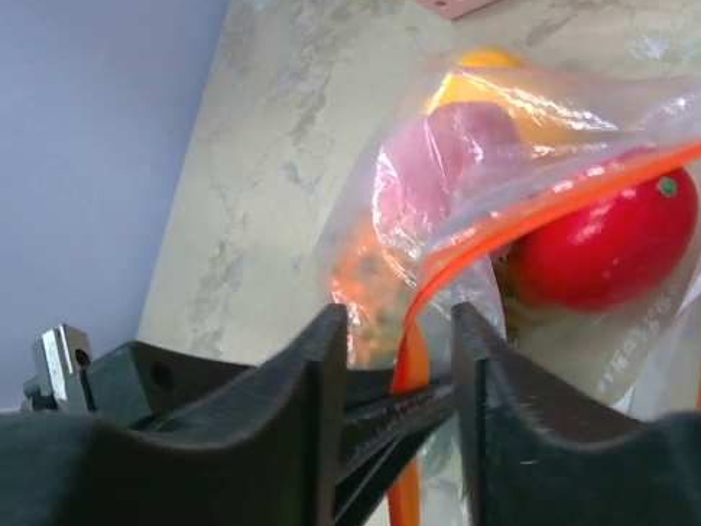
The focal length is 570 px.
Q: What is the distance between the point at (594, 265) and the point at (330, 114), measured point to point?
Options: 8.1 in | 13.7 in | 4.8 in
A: 13.7 in
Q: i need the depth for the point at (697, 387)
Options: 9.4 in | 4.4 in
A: 9.4 in
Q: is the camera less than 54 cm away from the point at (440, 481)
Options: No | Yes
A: Yes
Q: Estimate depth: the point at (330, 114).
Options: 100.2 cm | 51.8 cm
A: 51.8 cm
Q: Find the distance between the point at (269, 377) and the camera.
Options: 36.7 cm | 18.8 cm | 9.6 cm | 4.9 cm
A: 9.6 cm
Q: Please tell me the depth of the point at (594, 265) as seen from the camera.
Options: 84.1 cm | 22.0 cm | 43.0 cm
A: 22.0 cm
